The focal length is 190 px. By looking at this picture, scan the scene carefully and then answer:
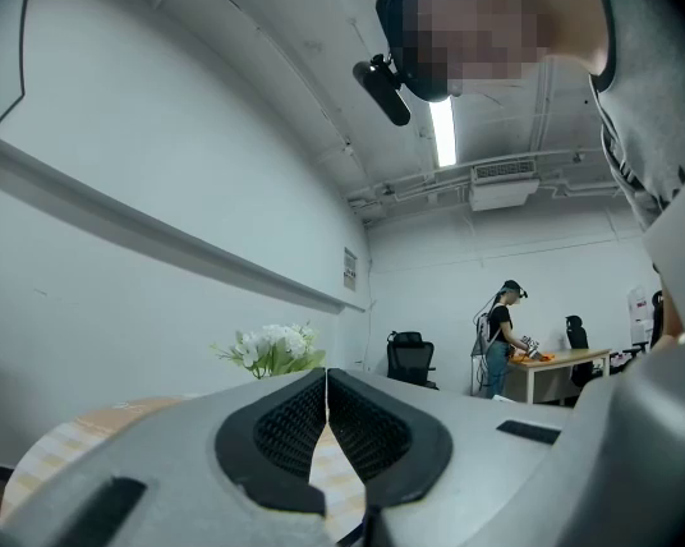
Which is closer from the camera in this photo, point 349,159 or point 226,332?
point 226,332

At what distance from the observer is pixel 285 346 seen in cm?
28.4

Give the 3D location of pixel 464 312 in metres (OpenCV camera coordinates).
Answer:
(1.684, 0.531, 2.433)

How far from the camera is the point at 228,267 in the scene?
47.53 inches

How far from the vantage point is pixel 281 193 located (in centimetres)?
156.9

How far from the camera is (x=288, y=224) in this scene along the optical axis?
160.2 cm

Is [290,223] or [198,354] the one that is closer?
[198,354]

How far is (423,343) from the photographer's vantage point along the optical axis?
6.145 ft

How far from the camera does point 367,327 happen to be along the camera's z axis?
2.947 meters

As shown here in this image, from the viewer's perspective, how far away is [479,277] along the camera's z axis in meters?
2.457

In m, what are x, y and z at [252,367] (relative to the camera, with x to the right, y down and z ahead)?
(-0.140, 0.150, 0.267)

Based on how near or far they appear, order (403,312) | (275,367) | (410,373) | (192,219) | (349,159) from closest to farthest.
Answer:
(275,367), (192,219), (410,373), (349,159), (403,312)

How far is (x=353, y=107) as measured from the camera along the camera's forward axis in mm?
1719

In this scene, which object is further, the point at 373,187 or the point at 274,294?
the point at 373,187

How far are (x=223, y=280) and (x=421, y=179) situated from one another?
2.792m

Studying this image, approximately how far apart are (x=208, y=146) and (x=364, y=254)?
2.591 m

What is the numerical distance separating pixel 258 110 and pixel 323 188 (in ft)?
3.734

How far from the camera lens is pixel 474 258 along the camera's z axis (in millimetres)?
2550

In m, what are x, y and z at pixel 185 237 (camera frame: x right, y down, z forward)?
(-0.873, -0.208, 0.874)

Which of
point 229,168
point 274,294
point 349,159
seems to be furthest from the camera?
point 349,159

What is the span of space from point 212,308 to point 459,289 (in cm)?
289.5

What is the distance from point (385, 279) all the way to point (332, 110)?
2.409 metres

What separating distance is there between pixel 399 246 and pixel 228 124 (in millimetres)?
2786
